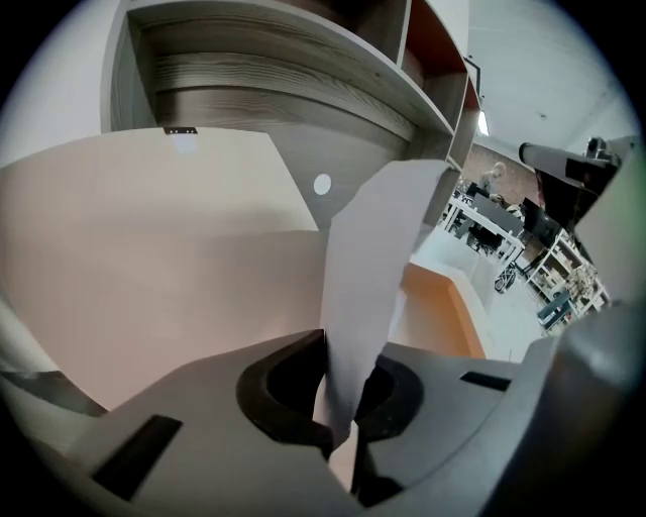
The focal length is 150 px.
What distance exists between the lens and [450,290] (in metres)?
0.240

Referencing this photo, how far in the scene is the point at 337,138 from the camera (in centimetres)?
29.0

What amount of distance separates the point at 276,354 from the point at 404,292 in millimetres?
266

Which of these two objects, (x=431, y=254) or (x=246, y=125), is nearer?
(x=246, y=125)

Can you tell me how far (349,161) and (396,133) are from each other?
0.187 metres

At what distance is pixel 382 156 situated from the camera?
0.379 m

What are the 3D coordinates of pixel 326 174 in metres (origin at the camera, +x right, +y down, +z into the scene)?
(0.003, -0.203, 0.335)

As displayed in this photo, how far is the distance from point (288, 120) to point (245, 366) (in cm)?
34.9

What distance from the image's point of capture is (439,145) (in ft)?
1.083

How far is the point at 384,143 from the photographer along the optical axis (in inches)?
13.97

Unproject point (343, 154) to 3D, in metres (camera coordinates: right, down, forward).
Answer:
(0.044, -0.251, 0.323)

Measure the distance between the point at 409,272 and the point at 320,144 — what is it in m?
0.317

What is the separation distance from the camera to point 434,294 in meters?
0.260

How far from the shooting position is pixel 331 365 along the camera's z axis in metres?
0.087

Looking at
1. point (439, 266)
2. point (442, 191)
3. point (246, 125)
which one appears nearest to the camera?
point (246, 125)

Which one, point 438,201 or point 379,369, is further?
point 438,201

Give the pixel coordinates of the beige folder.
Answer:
(152, 273)

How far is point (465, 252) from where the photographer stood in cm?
45.5
